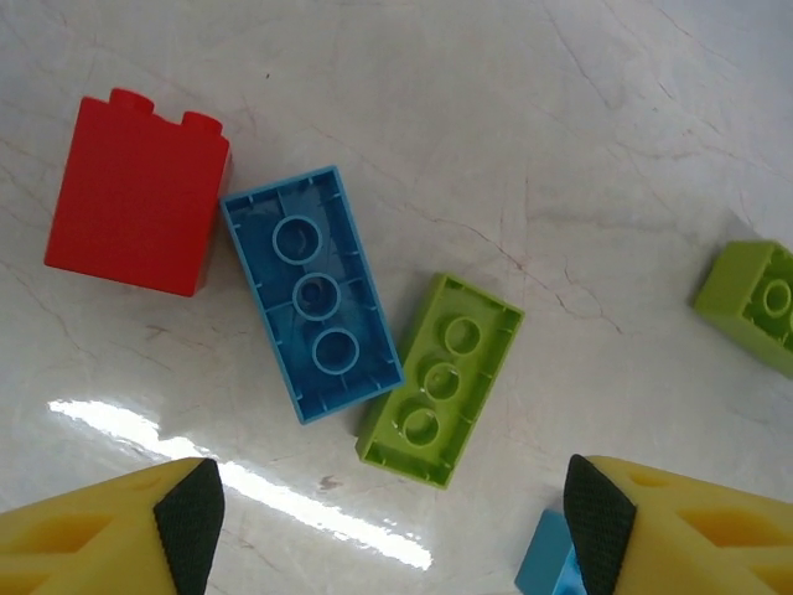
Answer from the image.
If the photo were rotated 360 degrees, which side would the light blue lego near [549, 569] end up on, left or right? -> right
Turn this picture through a half turn: is the light blue lego near [549, 569] then on the left or right of it? -> left
A horizontal line sweeps down the photo from the top edge. Which of the blue brick near [293, 226] or the light blue lego near [549, 569] does it touch first? -> the blue brick
